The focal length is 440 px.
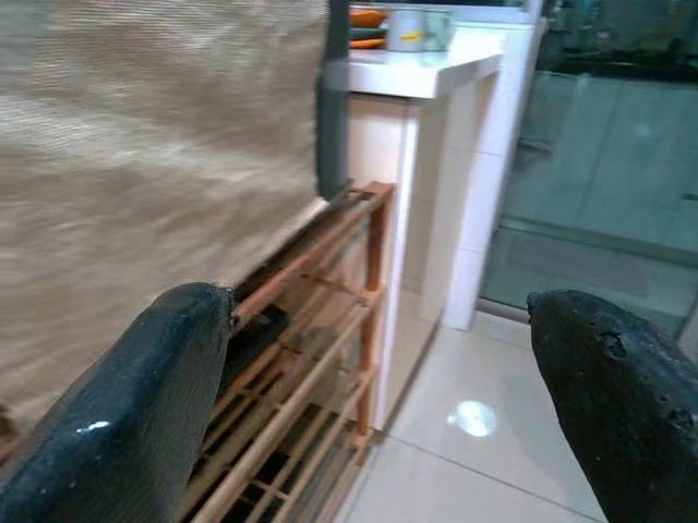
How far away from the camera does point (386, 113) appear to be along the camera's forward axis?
2.048 feet

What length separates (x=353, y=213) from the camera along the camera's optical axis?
2.051 ft

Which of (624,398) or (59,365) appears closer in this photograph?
(624,398)

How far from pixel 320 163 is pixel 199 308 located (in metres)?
0.448

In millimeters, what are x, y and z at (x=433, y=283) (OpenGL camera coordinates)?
(196, -62, -1036)

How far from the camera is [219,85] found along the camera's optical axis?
324 mm

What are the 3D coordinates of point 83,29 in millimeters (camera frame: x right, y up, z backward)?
(-138, 118, -228)

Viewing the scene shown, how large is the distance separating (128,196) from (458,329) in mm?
1129

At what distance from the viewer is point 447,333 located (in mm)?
1253

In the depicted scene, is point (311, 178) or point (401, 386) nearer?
point (311, 178)

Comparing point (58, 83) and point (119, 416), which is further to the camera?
point (58, 83)

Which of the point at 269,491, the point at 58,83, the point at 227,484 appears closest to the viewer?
the point at 58,83

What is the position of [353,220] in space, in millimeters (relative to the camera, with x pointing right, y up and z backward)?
(6, 51, -621)

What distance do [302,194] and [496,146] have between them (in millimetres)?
709

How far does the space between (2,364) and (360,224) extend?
1.610ft

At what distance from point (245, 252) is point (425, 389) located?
0.811 metres

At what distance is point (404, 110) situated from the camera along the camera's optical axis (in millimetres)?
619

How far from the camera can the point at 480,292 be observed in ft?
4.635

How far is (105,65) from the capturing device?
0.243m

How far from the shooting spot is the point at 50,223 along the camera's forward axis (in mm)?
235

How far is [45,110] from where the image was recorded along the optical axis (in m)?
0.220

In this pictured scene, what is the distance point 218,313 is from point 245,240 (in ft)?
1.025

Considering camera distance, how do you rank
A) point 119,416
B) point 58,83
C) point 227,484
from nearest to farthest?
point 119,416
point 58,83
point 227,484
